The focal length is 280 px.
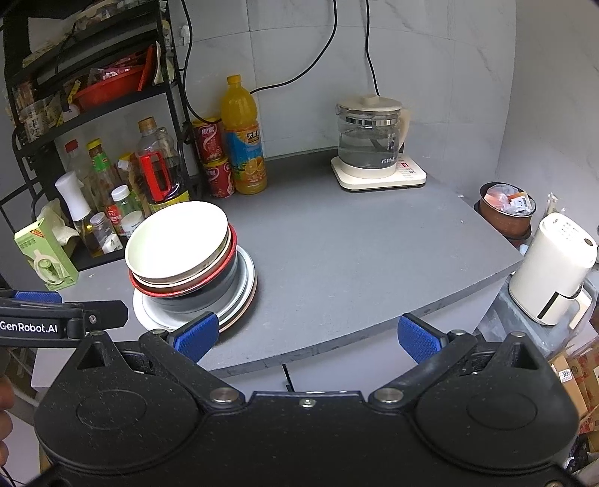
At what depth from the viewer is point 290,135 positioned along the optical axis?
673 mm

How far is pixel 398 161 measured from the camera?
0.690 m

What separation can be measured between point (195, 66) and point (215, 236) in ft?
1.424

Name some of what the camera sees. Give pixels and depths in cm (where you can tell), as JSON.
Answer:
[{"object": "white appliance", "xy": [553, 270]}, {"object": "plates", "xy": [243, 295], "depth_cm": 36.8}]

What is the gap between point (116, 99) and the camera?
0.341 meters

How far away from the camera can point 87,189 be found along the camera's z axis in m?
0.488

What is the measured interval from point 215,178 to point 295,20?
427mm

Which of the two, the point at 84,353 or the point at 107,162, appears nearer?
the point at 84,353

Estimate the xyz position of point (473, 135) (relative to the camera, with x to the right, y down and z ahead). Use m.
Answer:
(0.607, -0.405, 0.826)

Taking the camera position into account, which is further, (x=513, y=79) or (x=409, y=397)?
(x=513, y=79)

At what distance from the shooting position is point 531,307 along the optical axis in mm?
559

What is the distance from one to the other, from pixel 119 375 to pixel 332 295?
36.9 cm

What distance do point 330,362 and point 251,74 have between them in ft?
2.027

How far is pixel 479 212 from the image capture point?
0.849 meters

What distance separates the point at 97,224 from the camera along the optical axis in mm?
450

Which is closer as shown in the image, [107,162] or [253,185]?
[107,162]

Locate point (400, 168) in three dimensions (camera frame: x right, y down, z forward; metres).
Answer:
(0.234, -0.197, 0.653)

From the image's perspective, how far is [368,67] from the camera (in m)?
0.599
